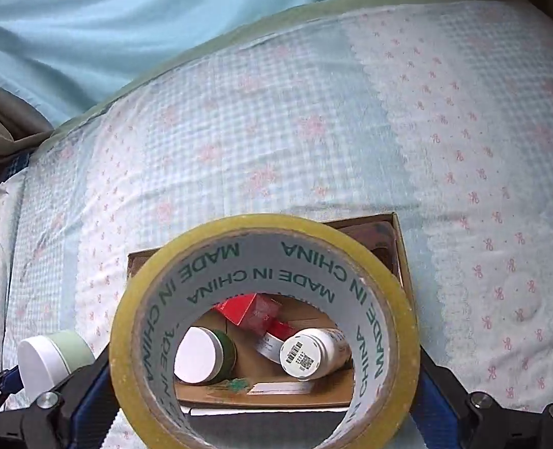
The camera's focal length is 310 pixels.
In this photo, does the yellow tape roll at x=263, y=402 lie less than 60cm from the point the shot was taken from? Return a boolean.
True
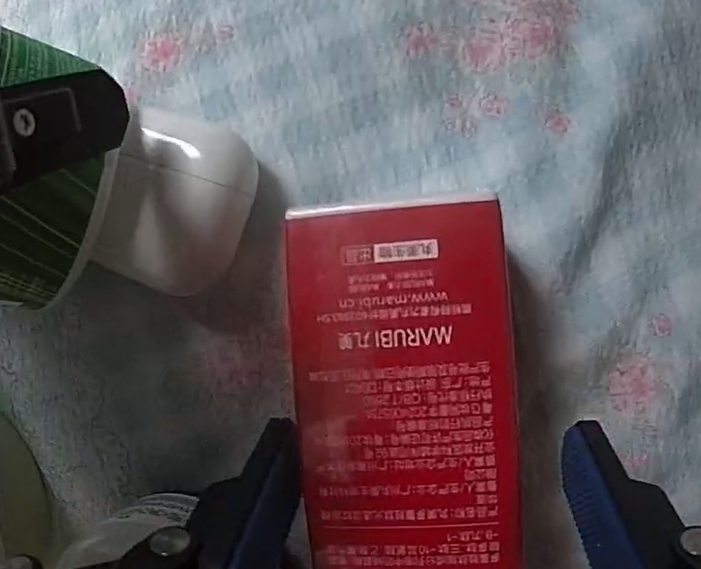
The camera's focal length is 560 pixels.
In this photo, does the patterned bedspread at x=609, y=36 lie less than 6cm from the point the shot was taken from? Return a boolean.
False
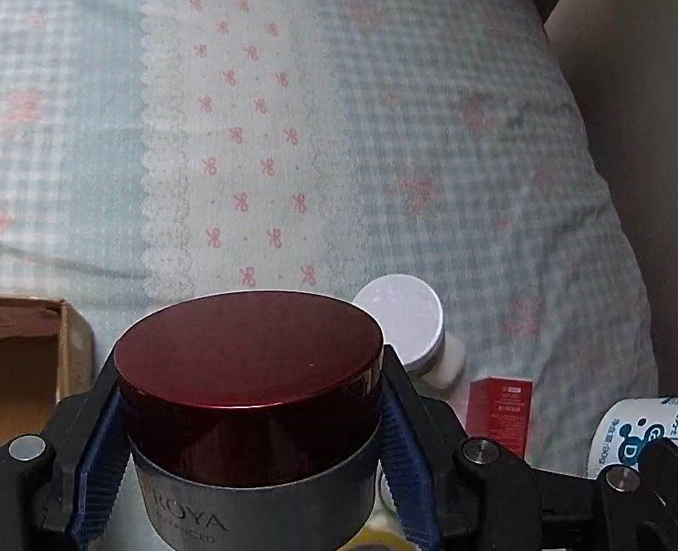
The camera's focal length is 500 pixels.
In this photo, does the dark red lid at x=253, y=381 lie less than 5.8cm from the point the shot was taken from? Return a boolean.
False
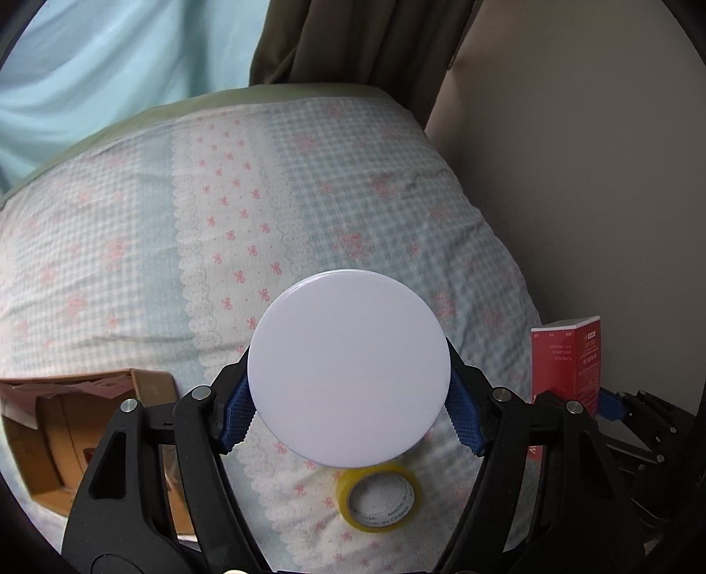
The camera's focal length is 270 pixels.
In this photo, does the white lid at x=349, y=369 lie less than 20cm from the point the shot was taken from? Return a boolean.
True
